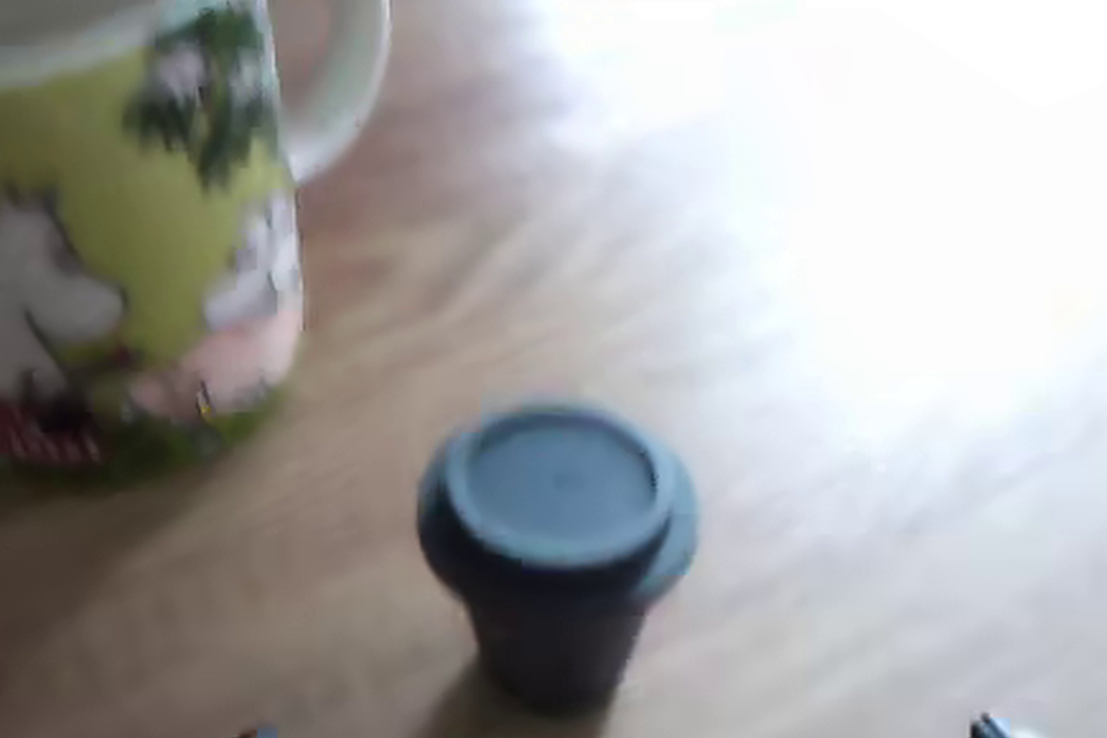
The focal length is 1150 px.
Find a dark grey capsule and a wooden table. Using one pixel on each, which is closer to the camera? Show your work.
Dark grey capsule: pixel (556, 545), depth ≈ 13.8 cm
Wooden table: pixel (970, 393), depth ≈ 21.8 cm
Compare the depths: 13.8 < 21.8
Closer to the camera: dark grey capsule
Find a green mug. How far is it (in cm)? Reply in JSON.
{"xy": [29, 215], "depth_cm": 15.1}
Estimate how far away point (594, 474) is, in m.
0.15
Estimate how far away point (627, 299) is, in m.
0.23
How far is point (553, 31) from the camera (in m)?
0.30
